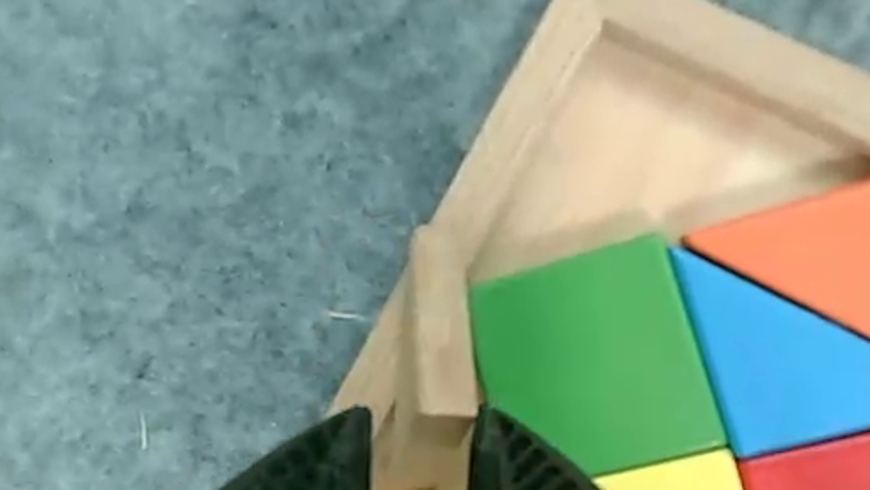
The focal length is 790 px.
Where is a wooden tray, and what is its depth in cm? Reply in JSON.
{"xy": [648, 100], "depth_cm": 13.5}
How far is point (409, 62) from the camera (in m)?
0.148
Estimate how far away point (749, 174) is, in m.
0.131
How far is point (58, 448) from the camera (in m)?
0.162
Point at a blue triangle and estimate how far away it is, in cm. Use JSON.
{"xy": [800, 380], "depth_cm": 12.1}
